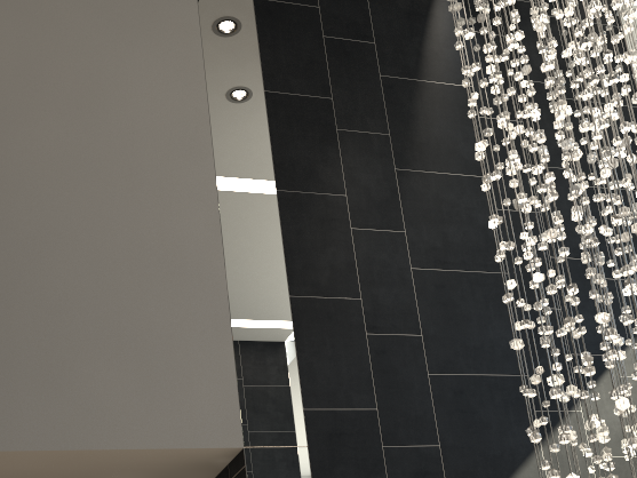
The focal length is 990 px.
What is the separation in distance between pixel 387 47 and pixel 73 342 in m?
2.45

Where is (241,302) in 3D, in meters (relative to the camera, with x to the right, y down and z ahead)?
(-0.35, 0.29, 4.53)

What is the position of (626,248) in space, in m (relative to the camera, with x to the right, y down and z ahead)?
(1.36, 0.05, 4.49)

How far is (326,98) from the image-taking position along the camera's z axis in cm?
527

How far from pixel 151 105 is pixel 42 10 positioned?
2.19ft

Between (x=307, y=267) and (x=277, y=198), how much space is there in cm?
38

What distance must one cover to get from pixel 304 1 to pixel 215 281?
5.77 feet

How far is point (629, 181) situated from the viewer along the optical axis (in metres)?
3.80

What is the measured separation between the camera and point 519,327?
4238mm

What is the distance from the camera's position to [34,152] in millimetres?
4526

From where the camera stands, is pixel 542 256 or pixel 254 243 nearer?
pixel 254 243

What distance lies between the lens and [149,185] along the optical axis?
466 centimetres

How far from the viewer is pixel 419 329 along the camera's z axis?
480cm

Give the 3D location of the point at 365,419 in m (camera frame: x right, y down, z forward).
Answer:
(0.22, 0.82, 4.47)

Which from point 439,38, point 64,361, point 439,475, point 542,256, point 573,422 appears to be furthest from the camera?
point 439,38

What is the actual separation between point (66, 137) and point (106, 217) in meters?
0.42

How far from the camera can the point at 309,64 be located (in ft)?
17.5

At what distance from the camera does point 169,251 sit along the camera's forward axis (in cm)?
453

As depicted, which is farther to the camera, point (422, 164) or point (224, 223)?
point (422, 164)

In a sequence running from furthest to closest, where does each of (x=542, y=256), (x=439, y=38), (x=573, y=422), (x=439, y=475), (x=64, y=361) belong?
(x=439, y=38) > (x=542, y=256) > (x=573, y=422) > (x=439, y=475) > (x=64, y=361)

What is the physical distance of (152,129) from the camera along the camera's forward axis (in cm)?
481

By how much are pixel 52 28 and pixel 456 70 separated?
216 cm

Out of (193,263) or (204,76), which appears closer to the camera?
(193,263)
